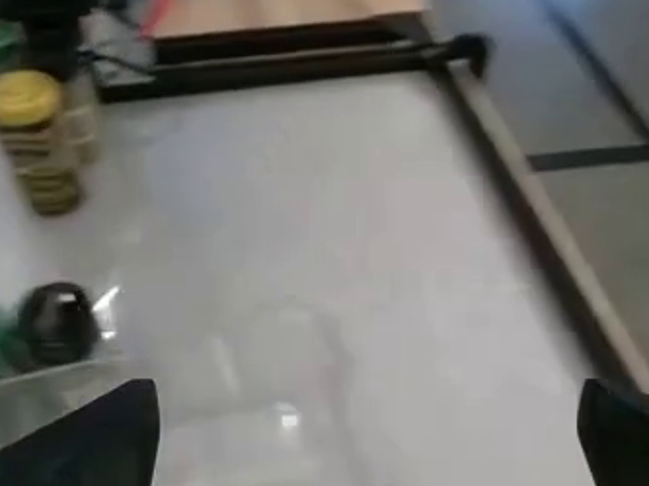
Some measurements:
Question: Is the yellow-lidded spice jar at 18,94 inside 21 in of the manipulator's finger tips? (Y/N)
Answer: Y.

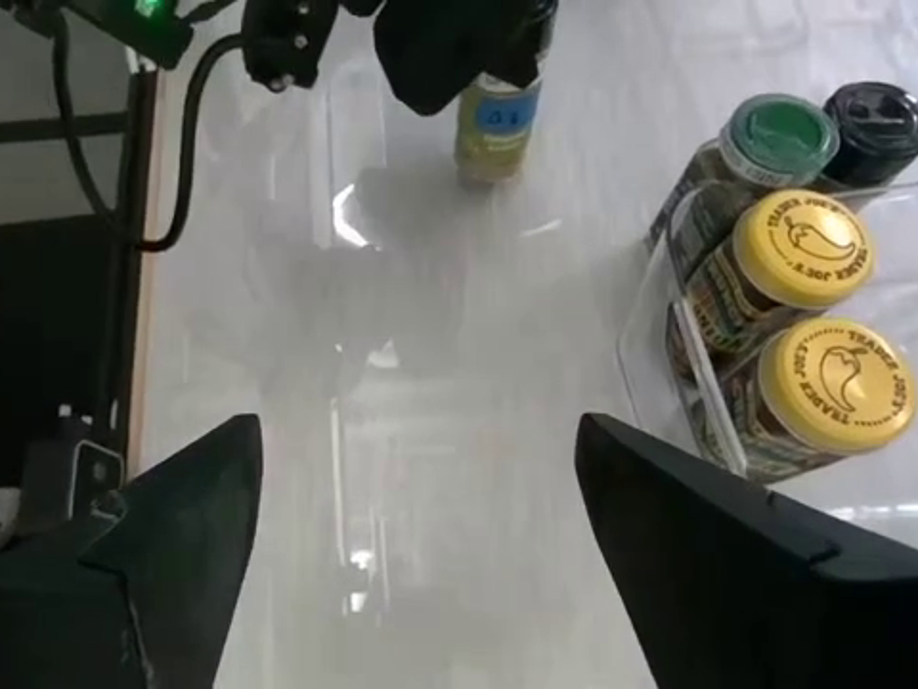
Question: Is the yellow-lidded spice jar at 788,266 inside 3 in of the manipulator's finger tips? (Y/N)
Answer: N.

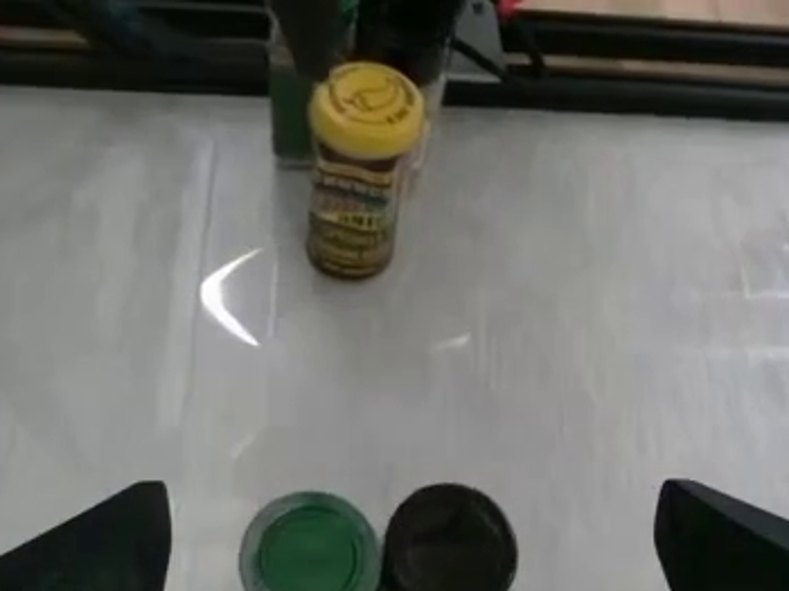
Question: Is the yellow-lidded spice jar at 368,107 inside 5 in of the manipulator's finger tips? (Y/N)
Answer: N.

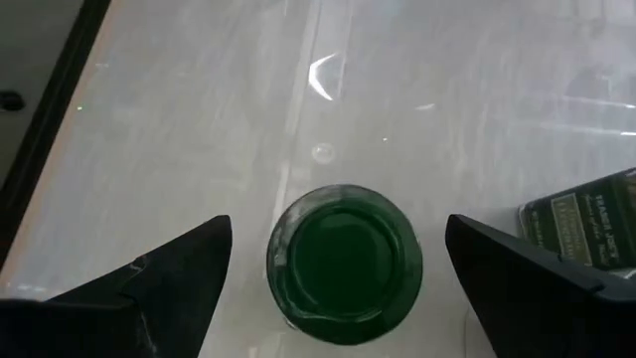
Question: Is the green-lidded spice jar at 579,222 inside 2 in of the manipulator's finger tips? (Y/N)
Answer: N.

